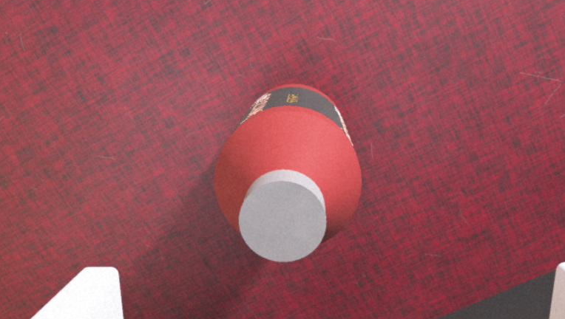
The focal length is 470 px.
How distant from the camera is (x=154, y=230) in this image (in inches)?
12.31

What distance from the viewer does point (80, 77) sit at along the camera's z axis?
28.7 centimetres

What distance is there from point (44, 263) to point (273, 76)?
20.3cm

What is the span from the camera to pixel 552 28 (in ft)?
0.87

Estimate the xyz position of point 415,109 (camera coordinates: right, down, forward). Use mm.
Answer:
(80, -30, 282)

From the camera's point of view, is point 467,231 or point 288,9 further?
point 467,231

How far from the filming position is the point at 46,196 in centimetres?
31.0

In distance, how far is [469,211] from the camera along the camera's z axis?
0.30m

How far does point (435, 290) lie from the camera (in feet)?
1.03

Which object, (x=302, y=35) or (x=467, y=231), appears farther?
(x=467, y=231)

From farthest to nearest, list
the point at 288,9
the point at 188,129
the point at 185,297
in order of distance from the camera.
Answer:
the point at 185,297, the point at 188,129, the point at 288,9

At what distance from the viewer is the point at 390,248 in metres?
0.31

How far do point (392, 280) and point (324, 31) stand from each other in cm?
16.8

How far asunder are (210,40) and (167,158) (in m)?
0.08

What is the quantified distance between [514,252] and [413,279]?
6.7 centimetres

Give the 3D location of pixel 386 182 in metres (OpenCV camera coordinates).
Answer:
(0.065, 0.014, 0.295)

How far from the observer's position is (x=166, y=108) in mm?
290

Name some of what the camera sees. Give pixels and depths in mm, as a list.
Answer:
- bottle [288, 173]: 165 mm
